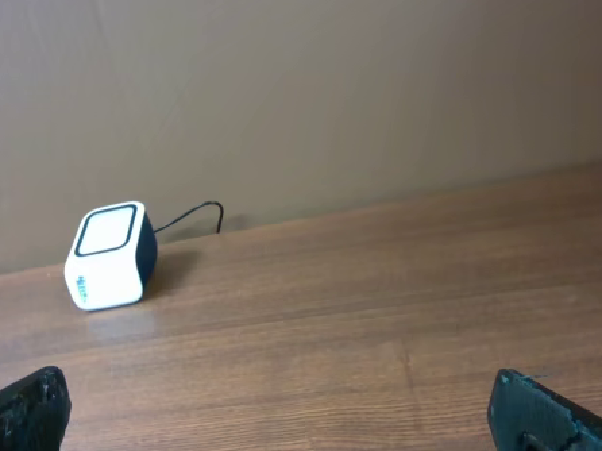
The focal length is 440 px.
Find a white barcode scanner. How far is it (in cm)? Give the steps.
Position in the image: (114, 251)
Endpoints: (65, 263), (155, 248)
Size in pixels = √((155 - 65)² + (263 - 248)²) = 91 px
Actual size ≈ 10.8 cm
Depth = focal length · actual size / size in pixels = 440 · 10.8 / 91 = 52.2 cm
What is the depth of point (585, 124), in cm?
58.4
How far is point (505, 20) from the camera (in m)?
0.533
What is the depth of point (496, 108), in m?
0.579
